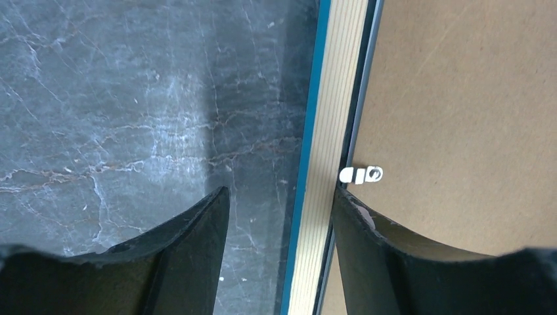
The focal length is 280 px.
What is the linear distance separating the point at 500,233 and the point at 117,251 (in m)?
0.21

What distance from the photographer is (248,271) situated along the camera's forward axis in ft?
0.56

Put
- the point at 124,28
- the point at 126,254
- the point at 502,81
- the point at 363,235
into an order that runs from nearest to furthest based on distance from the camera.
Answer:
the point at 126,254
the point at 363,235
the point at 124,28
the point at 502,81

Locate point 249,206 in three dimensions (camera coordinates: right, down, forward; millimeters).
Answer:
(-18, 26, 156)

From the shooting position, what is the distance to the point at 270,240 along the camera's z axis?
0.16 meters

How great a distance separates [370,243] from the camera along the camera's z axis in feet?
0.27

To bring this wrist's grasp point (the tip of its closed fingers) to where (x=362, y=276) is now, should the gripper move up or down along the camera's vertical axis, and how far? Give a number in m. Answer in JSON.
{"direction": "down", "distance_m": 0.020}

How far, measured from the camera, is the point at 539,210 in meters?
0.17

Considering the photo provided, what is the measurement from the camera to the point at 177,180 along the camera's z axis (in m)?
0.15

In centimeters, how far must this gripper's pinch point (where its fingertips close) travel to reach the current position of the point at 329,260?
5.2

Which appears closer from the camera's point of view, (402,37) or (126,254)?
(126,254)

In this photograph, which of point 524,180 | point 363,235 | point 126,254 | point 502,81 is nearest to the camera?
point 126,254

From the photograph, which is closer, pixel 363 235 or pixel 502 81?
pixel 363 235

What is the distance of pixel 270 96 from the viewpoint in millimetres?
138

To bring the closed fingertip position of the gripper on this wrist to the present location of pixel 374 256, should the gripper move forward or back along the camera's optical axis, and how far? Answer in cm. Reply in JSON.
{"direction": "back", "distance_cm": 6.8}

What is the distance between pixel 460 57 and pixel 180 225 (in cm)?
14.7

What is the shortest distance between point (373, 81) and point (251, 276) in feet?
0.43

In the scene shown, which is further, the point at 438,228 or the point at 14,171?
the point at 438,228

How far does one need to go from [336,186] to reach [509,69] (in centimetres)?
10.5

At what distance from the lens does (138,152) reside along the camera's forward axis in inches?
5.53

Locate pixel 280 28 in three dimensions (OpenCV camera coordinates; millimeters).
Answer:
(-1, -59, 128)

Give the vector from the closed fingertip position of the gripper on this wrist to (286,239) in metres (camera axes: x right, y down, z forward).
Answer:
(0.004, 0.028, 0.016)

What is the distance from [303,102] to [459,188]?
0.344 feet

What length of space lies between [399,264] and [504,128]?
5.33 inches

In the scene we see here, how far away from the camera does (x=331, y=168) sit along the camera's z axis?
0.460 ft

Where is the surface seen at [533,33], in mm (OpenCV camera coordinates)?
(122, -61, 137)

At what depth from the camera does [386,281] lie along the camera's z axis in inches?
2.81
